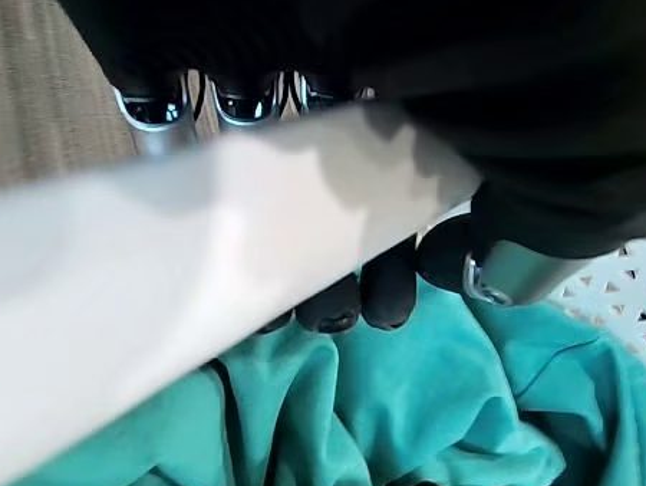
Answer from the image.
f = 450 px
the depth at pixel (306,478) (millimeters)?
Roughly 128 mm from the viewpoint.
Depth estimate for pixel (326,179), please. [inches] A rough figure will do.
I'd say 3 in.
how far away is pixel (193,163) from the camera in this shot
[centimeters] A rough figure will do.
About 7 cm.
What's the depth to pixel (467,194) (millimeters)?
About 95 mm.
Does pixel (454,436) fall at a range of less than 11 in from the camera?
Yes.
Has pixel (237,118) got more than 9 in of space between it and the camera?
No.
